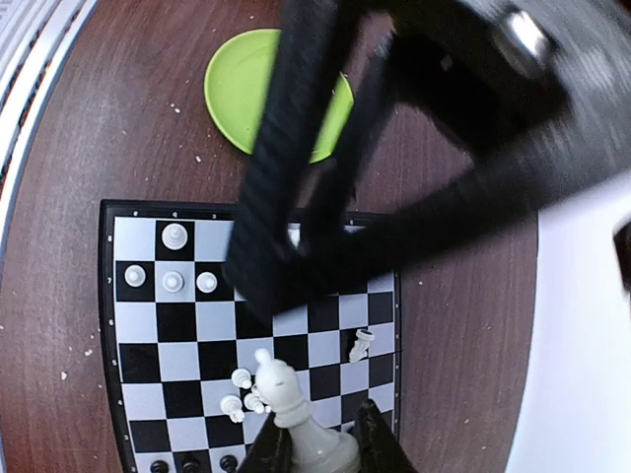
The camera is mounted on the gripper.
Operator: distance camera pixel (x=108, y=247)
A. 21.7 cm
B. 13.3 cm
Robot: A.
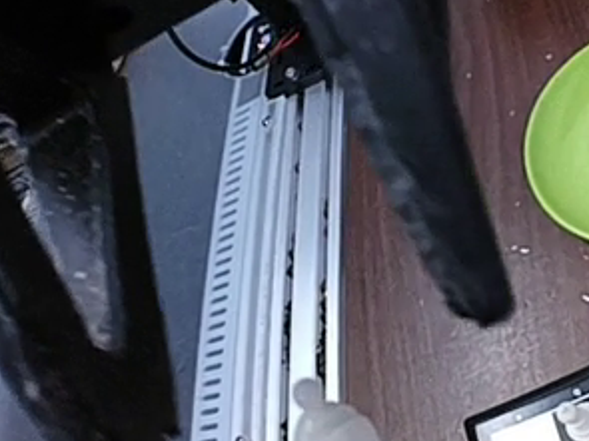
Operator: distance camera pixel (x=324, y=282)
A. 45.8 cm
B. 24.2 cm
Robot: A.
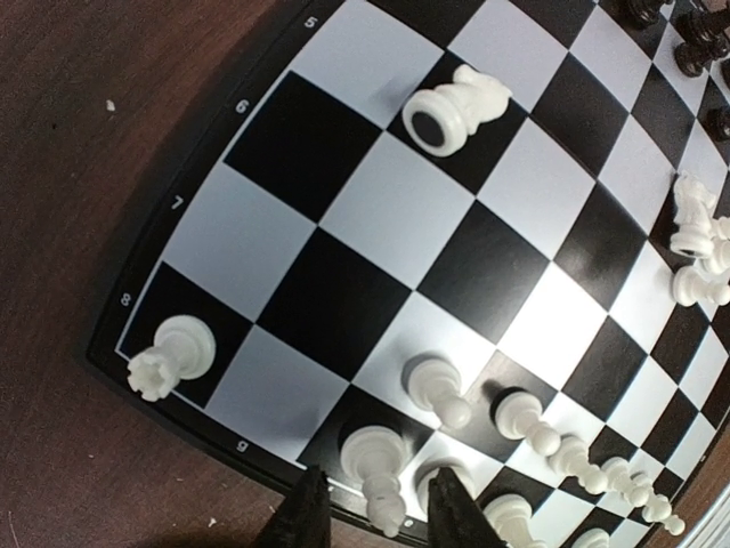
Operator: distance camera pixel (x=153, y=49)
A. 9.9 cm
B. 15.8 cm
Robot: A.
